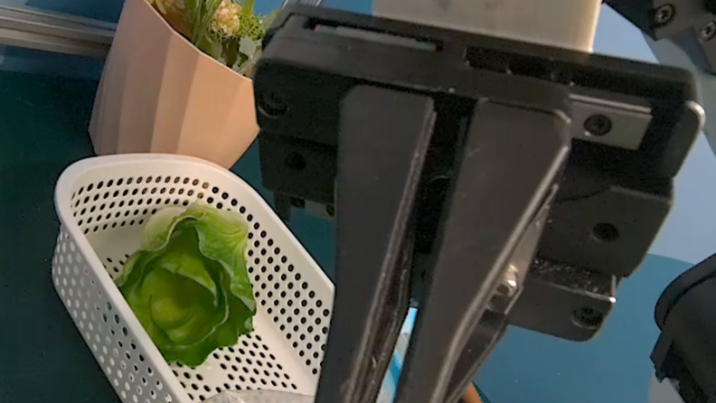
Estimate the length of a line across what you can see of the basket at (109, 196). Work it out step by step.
Real size ≈ 23.4 cm
Edges: (66, 305), (307, 252)
Size in pixels = √((307 - 66)² + (305 - 252)²) = 247 px
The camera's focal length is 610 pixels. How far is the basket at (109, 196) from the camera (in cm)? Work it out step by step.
Depth = focal length × real size / size in pixels = 610 × 23.4 / 247 = 57.8 cm
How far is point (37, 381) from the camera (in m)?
0.432
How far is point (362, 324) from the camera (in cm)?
12.4
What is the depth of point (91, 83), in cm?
72.7
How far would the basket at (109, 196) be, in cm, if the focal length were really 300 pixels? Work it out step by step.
Depth = focal length × real size / size in pixels = 300 × 23.4 / 247 = 28.4 cm
